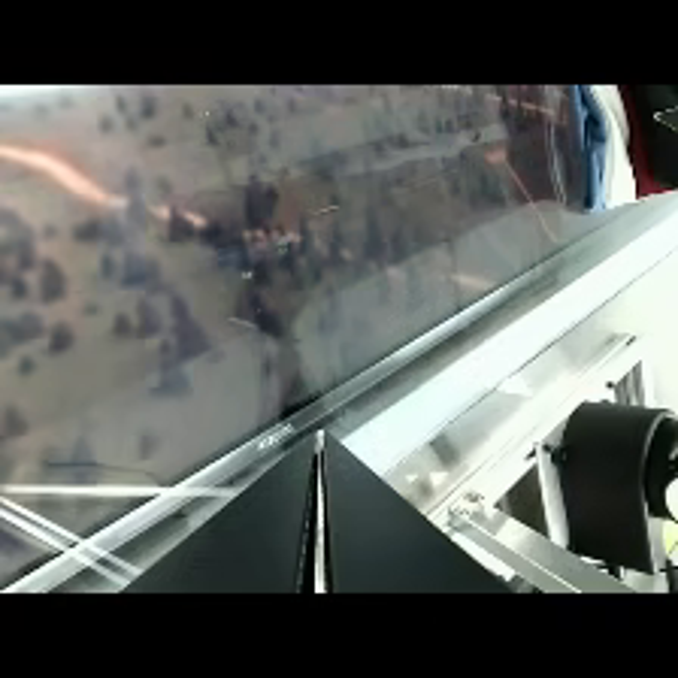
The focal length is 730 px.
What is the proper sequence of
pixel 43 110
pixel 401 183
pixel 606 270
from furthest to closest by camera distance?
pixel 606 270
pixel 401 183
pixel 43 110

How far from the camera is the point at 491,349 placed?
588mm

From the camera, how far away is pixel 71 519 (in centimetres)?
36.1

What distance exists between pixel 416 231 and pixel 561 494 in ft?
0.904

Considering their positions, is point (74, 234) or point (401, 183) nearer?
point (74, 234)

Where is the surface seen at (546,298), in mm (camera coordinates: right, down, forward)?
(206, -47, 650)

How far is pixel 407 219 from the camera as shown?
0.527 m

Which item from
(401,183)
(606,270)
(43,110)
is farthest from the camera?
(606,270)

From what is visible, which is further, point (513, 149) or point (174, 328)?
point (513, 149)

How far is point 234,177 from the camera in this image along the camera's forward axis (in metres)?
0.417

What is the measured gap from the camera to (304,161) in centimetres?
45.4

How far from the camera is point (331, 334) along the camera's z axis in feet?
1.576

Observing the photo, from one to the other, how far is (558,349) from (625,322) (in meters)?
0.153

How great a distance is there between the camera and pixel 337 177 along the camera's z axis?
475 millimetres

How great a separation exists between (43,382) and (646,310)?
686 mm

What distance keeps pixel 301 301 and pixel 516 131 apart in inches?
11.26

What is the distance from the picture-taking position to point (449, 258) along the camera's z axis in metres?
0.567

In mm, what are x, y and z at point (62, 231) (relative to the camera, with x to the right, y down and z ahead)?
(-122, -57, 349)

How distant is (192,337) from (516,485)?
1.067ft

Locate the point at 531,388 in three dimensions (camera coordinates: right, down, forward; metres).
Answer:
(0.189, 0.034, 0.639)

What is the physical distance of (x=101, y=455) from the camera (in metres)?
0.371

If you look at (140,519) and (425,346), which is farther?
(425,346)

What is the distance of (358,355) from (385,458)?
7.3 centimetres
